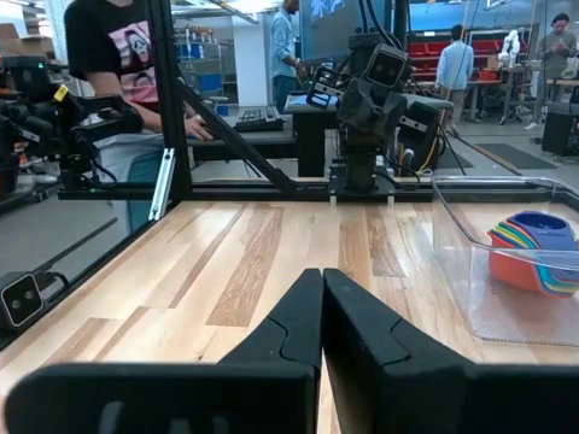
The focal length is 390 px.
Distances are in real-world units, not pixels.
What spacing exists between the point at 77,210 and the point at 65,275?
11.449 ft

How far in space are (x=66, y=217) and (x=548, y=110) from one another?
472.7cm

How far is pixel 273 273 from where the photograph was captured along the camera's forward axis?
1.675ft

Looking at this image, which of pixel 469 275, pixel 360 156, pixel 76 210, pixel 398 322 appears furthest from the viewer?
pixel 76 210

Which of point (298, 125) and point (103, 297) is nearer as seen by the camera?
point (103, 297)

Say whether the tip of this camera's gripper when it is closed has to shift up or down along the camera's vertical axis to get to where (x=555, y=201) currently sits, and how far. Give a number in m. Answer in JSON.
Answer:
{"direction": "up", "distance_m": 0.046}

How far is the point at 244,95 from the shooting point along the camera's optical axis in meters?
4.570

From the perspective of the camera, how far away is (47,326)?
0.413m

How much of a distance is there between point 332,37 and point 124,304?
1.148 m

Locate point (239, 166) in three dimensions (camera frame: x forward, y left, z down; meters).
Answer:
(1.110, 0.142, -0.141)

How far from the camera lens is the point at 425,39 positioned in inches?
175.13

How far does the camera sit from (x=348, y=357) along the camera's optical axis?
0.251 ft

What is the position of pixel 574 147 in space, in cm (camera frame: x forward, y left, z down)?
(385.0, -279.4, -68.0)

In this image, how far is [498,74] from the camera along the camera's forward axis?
15.438 ft

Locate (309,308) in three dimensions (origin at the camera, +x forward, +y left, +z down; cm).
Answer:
(8.0, -0.4, 1.8)

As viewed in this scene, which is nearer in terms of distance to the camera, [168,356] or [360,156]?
[168,356]

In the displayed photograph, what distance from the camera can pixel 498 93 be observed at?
481.3 cm

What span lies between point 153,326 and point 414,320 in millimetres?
269

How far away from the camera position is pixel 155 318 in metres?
0.421

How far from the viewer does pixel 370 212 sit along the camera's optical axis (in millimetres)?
718

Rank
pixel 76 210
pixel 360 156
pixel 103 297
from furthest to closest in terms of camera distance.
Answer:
pixel 76 210
pixel 360 156
pixel 103 297

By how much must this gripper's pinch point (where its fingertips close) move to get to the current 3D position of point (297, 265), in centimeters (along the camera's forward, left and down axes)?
(41.8, -0.1, 4.6)

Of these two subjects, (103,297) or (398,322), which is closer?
(398,322)

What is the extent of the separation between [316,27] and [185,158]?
3.012 ft

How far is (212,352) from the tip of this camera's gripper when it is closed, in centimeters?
28.8

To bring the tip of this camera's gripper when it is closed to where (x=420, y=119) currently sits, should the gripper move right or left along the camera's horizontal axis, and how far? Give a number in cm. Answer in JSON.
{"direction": "right", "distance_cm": 18.1}

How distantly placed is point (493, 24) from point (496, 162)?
6.275 feet
